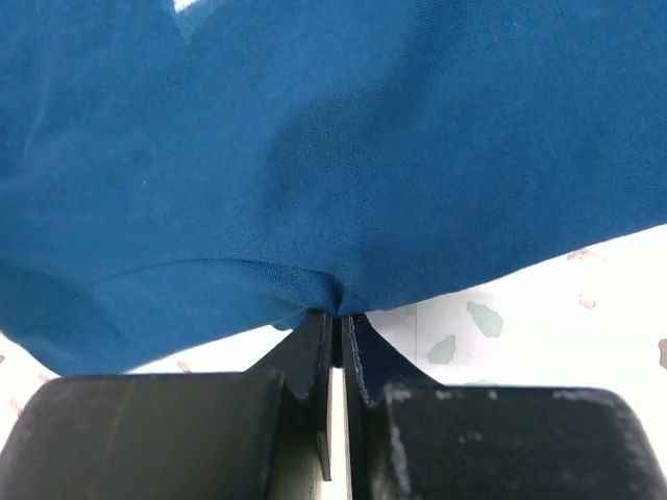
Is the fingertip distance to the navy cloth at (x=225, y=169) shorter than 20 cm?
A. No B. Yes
B
